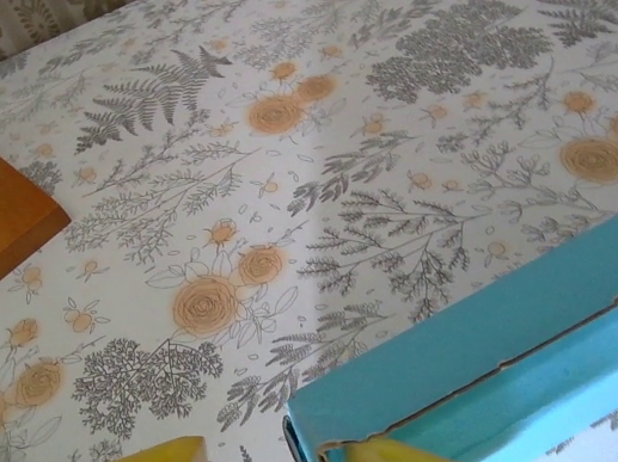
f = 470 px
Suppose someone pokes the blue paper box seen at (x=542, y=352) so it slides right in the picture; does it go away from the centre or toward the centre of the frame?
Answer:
Away from the centre.
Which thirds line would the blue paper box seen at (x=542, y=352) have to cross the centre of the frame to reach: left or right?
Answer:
Left.
